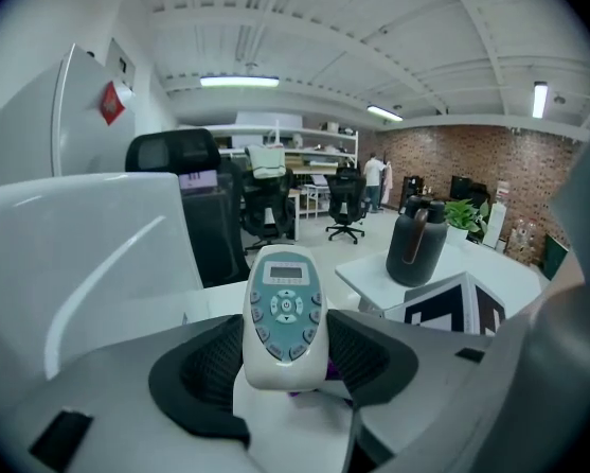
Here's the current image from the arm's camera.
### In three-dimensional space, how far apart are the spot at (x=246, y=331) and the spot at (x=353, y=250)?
2.33 meters

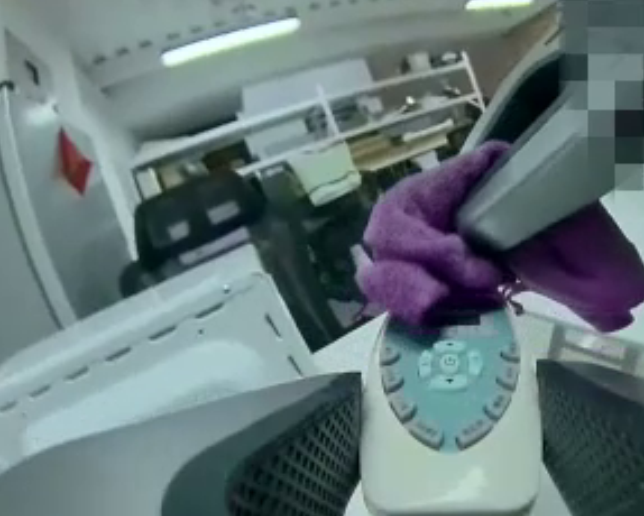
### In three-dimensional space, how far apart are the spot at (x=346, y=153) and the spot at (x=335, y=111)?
2.28 meters

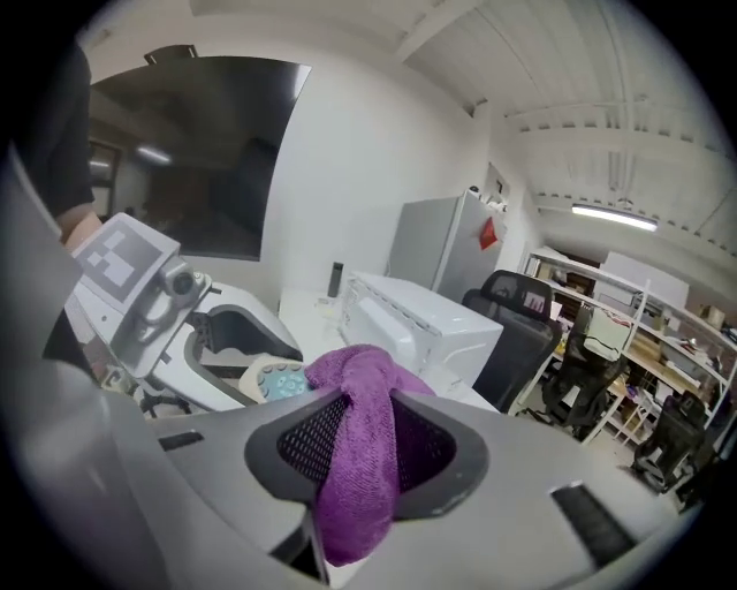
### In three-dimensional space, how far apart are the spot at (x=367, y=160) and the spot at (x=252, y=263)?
0.96 meters

